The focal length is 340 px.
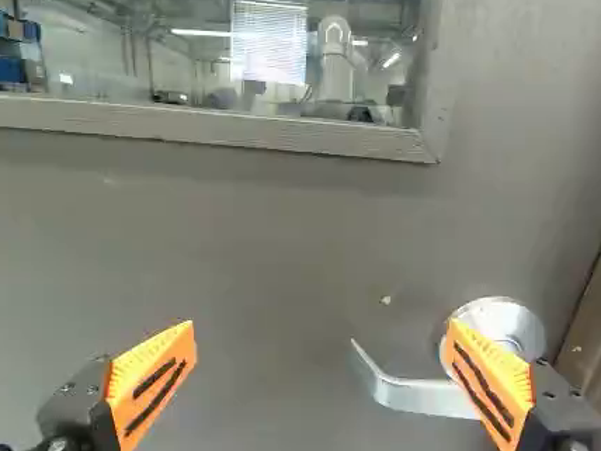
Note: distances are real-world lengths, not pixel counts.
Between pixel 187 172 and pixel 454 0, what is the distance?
0.696 ft

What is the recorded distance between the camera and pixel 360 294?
272mm

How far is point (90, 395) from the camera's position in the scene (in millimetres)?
116

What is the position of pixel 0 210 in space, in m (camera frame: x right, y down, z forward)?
(-0.246, -0.012, 0.281)

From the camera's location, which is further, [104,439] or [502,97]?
[502,97]

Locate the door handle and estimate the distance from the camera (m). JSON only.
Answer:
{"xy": [426, 394], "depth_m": 0.214}

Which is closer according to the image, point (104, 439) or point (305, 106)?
point (104, 439)

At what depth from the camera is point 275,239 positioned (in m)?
0.267

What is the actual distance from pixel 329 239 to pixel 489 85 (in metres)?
0.152

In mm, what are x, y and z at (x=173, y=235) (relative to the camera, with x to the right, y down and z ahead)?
(-102, 9, 273)

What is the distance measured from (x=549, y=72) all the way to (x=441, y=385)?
220mm

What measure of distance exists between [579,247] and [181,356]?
288 millimetres

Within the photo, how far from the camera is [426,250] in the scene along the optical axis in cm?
25.8

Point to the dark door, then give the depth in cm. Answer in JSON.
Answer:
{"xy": [274, 240], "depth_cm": 26.8}

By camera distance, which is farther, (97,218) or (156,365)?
(97,218)

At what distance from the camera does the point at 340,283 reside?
27.1cm

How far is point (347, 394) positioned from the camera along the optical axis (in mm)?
298

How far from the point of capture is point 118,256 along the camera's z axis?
0.924ft

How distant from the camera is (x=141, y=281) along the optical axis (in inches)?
11.24
